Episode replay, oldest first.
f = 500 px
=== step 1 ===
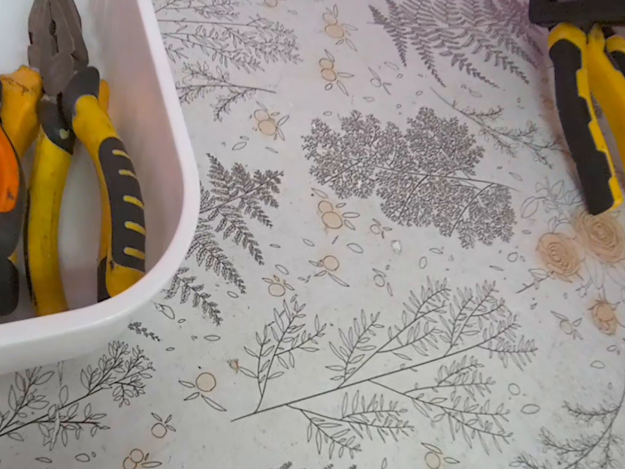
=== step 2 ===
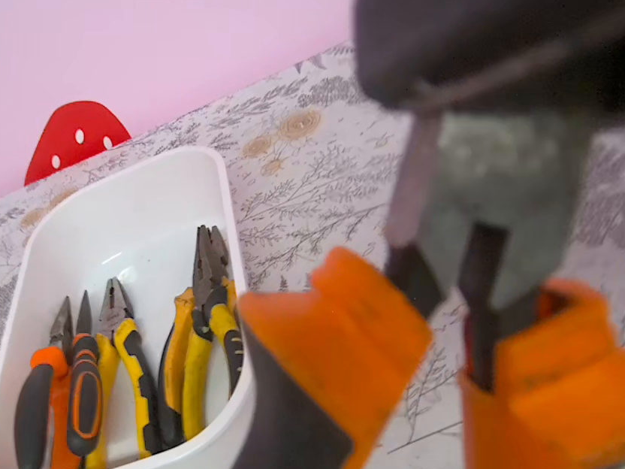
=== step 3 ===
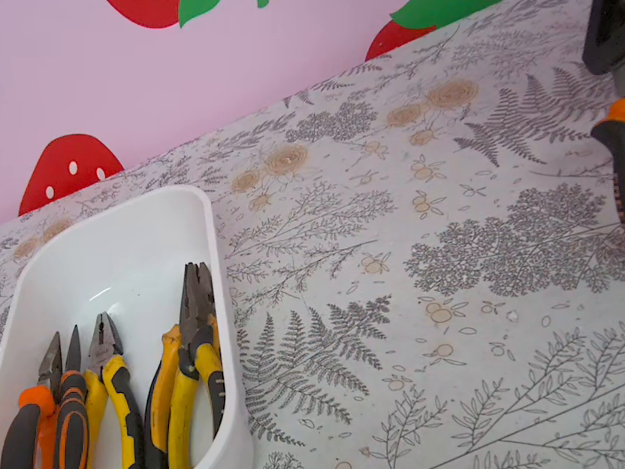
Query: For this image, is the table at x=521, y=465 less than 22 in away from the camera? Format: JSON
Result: {"estimate": true}
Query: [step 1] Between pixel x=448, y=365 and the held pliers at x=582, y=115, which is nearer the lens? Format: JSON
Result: {"estimate": "pixel x=448, y=365"}
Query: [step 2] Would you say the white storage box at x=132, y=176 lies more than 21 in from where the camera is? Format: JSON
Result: {"estimate": false}
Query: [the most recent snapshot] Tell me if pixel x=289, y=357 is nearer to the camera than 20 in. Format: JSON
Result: {"estimate": true}
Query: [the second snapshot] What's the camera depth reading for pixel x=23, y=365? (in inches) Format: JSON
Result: {"estimate_in": 11.5}
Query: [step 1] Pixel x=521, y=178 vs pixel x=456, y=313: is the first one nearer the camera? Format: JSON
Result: {"estimate": false}
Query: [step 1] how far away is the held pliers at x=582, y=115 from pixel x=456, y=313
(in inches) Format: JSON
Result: {"estimate_in": 6.3}
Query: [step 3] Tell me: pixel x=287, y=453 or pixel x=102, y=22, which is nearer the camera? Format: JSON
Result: {"estimate": "pixel x=287, y=453"}
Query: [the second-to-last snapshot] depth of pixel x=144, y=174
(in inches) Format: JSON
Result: {"estimate_in": 14.6}
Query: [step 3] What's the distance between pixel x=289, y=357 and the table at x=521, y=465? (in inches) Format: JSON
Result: {"estimate_in": 5.3}
